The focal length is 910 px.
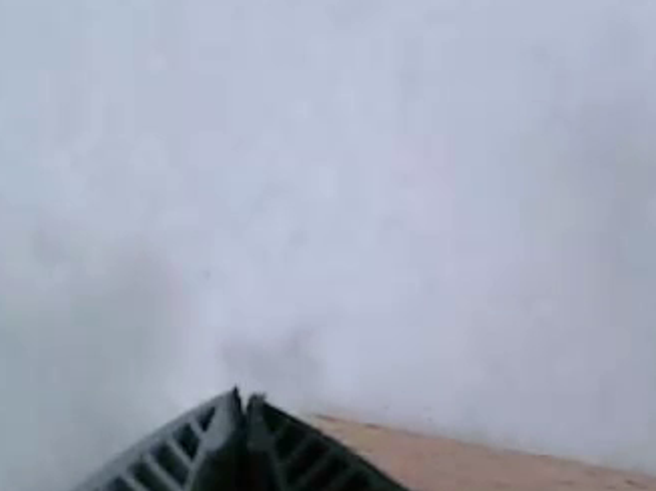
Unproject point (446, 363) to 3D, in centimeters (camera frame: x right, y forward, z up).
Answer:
(2.0, 15.4, -2.0)

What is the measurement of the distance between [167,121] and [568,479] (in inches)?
3.47

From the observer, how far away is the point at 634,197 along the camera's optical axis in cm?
16.4

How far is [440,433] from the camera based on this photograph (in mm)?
151

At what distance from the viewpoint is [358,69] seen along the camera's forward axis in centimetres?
15.8

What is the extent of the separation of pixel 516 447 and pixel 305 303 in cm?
4.2

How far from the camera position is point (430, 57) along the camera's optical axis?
0.161 meters

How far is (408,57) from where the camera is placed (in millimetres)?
160

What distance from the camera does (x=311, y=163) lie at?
15.5cm

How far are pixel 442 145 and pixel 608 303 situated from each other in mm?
39

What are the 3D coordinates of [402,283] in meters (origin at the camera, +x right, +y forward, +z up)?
(0.012, 0.155, -0.006)

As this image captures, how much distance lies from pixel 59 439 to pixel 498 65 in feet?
0.321

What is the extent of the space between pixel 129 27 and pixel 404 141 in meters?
0.051

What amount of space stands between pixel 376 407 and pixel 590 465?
0.119 feet

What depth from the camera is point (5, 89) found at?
0.488ft

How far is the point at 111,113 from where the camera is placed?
0.151 metres

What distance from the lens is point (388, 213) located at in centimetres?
15.6

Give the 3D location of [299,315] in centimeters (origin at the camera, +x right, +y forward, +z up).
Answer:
(-0.5, 15.2, -1.2)
